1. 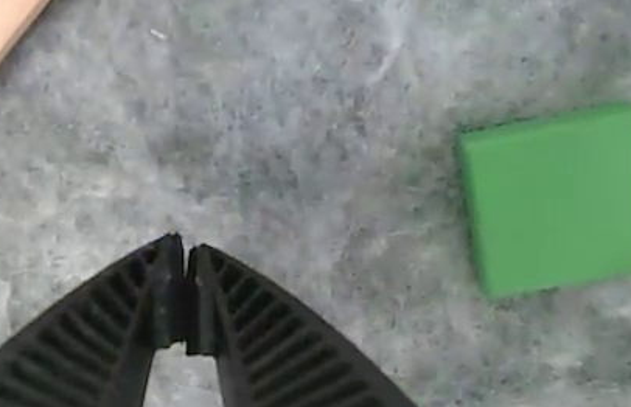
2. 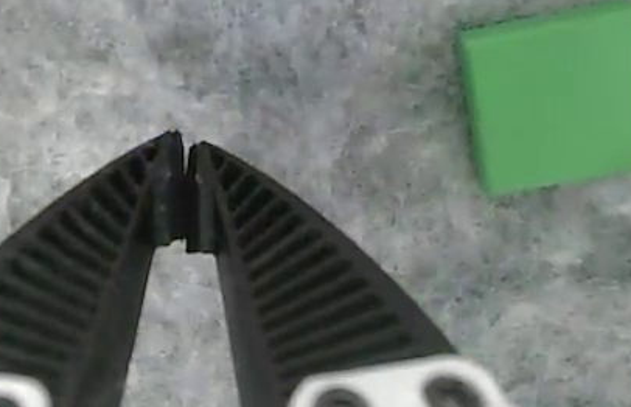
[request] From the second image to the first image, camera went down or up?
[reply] Up.
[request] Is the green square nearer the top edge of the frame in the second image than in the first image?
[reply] Yes.
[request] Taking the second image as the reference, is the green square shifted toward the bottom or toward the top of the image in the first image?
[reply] Toward the bottom.
